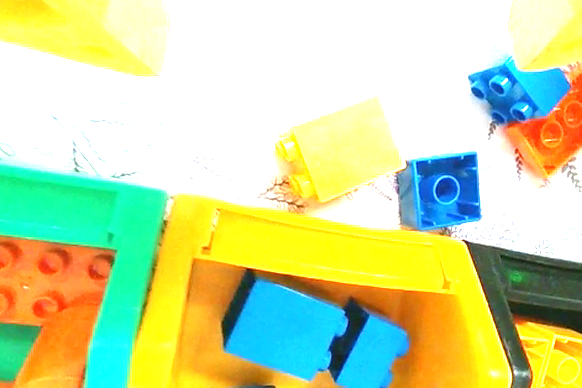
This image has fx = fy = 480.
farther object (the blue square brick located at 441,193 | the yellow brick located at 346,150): The blue square brick.
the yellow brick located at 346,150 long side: 4.4 cm.
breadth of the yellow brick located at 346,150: 3.1 cm.
